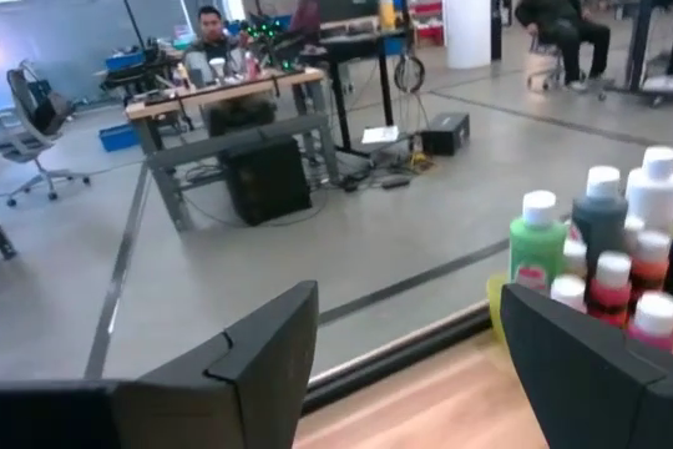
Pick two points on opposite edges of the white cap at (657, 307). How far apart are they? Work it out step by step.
Actual size ≈ 3.5 cm
Opposite edges: (651, 335), (661, 292)
Apparent size = √((661 - 651)² + (335 - 292)²) = 44 px
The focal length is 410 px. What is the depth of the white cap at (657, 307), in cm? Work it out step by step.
Depth = focal length · actual size / apparent size = 410 · 3.5 / 44 = 32.6 cm
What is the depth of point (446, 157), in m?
2.910
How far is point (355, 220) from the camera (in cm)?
246.1
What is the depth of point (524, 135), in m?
2.931
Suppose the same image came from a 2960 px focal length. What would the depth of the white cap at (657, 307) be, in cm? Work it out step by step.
Depth = focal length · actual size / apparent size = 2960 · 3.5 / 44 = 235.5 cm
